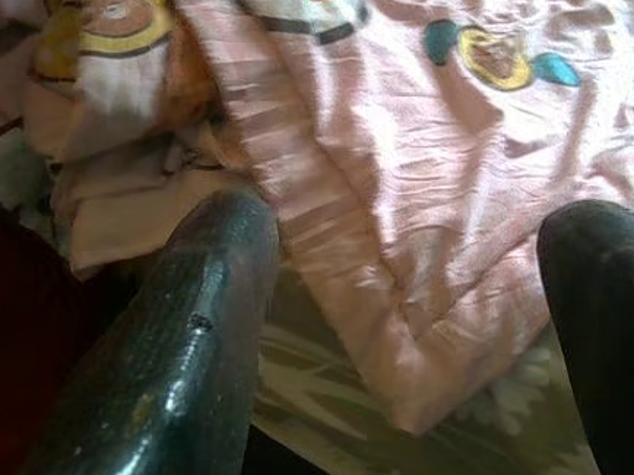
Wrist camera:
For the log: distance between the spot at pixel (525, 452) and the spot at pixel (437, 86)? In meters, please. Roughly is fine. 0.27
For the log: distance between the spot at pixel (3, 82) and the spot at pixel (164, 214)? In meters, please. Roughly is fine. 0.17
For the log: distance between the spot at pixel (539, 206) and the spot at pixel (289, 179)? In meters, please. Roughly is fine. 0.17
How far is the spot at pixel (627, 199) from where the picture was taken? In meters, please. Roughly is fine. 0.37
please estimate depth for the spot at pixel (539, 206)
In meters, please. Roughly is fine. 0.38
